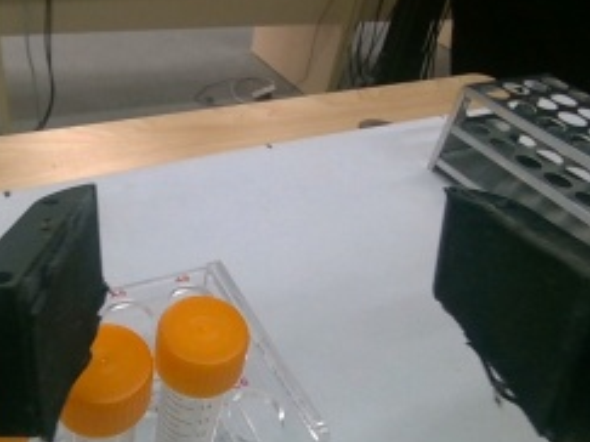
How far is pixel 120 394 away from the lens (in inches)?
3.94

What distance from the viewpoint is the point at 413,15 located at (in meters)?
1.50

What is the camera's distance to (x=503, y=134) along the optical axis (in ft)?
1.33

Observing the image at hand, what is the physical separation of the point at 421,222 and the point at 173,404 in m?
0.29

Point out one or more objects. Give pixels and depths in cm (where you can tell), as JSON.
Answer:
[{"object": "wire rack", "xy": [576, 151]}, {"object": "clear rack", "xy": [273, 433]}, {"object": "tubes", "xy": [202, 350], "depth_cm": 11.2}]

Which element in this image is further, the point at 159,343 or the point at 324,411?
the point at 324,411

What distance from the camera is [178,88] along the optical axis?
6.604ft

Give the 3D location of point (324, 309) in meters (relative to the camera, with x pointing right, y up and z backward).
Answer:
(0.015, -0.049, -0.298)

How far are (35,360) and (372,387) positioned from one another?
0.22 metres

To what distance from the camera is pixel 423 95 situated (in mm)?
614

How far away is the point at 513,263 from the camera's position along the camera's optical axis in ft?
0.30

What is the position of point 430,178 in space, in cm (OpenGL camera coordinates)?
(10.4, 3.3, -43.2)

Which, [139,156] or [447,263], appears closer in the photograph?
[447,263]

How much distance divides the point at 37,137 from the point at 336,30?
155.7cm

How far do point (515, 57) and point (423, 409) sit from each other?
127.8cm

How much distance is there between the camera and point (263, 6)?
1.62m

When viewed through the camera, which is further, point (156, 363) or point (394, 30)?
point (394, 30)

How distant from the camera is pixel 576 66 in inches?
47.46
